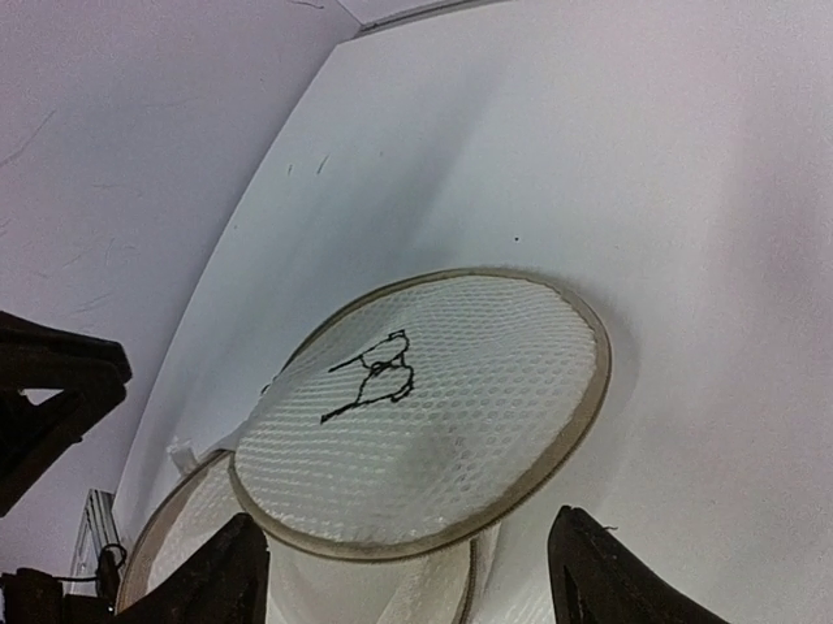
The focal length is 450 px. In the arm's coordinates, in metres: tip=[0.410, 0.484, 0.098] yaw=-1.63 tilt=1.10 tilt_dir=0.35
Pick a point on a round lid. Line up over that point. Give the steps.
Round lid: pixel (435, 402)
Where the gripper would land: (445, 535)
Offset right in the picture ~ -0.015 m
Offset up in the picture ~ 0.043 m
Picture right, in the arm's axes = (cos(yaw), sin(yaw)) = (cos(-1.63), sin(-1.63)) = (-0.059, -0.998)
Picture up, in the arm's axes = (-sin(yaw), cos(yaw)) = (0.998, -0.059)
Move = offset right * picture right + offset up * picture up = -0.015 * (-0.059, -0.998) + 0.043 * (0.998, -0.059) = (0.044, 0.012) m
Target = tip + move = (0.410, 0.484) + (0.044, 0.012) = (0.454, 0.496) m
Length of the move = sqrt(0.044**2 + 0.012**2) = 0.046 m
Lined up to begin with (within 0.02 m)? 0.046 >= 0.02, so no
